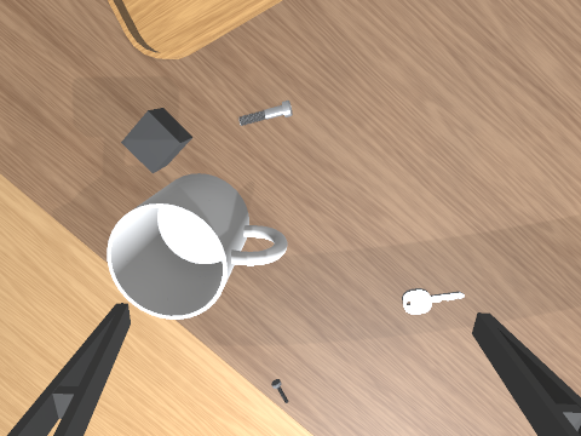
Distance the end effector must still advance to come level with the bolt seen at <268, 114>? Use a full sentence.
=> Ignoring sideways offset, the bolt seen at <268, 114> is ahead of the fingertips along the tool axis by 25.2cm.
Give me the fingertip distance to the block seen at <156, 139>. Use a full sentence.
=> The Euclidean distance from the gripper fingertips to the block seen at <156, 139> is 25.4cm.
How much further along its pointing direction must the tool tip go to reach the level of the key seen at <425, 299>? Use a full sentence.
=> The fingertips would come level with the key seen at <425, 299> after a forward move of 22.3cm.
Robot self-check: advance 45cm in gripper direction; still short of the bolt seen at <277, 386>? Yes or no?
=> No.
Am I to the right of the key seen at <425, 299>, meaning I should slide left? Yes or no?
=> No.
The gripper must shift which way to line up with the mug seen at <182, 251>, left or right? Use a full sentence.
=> The mug seen at <182, 251> lies to the gripper's left.
